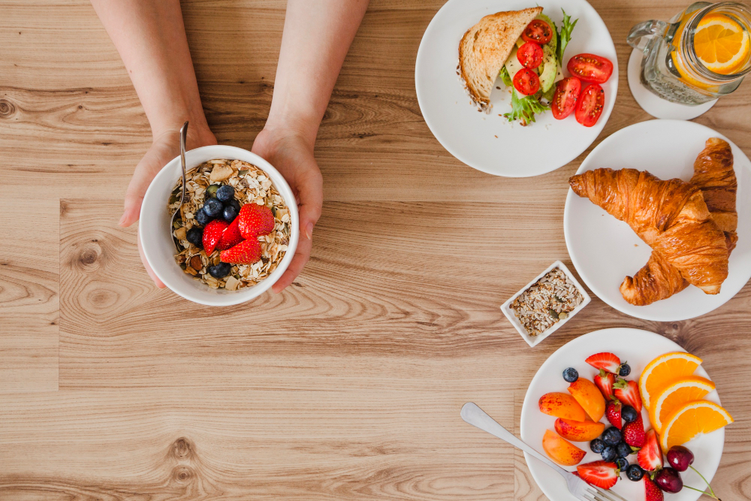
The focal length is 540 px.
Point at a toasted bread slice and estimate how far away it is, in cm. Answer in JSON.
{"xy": [490, 49], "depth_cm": 54.3}
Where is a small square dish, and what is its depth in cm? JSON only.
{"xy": [545, 303], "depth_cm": 59.2}
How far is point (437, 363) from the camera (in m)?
0.61
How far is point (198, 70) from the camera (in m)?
0.60
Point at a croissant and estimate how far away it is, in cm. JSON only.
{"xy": [719, 212], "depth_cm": 55.1}
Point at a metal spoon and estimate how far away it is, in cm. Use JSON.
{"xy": [183, 195], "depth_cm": 46.8}
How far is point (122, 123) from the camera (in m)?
0.60
